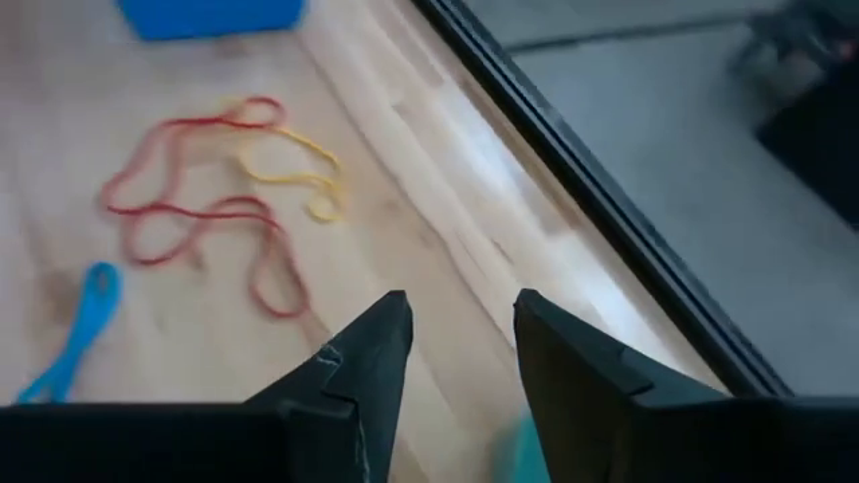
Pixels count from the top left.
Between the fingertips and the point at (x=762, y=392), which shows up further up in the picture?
The fingertips.
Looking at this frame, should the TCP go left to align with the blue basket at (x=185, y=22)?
Yes.
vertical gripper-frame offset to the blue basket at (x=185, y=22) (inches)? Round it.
Up 4 inches.
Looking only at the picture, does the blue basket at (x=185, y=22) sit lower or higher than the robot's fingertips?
Higher.
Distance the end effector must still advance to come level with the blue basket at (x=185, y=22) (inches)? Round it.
11 inches.
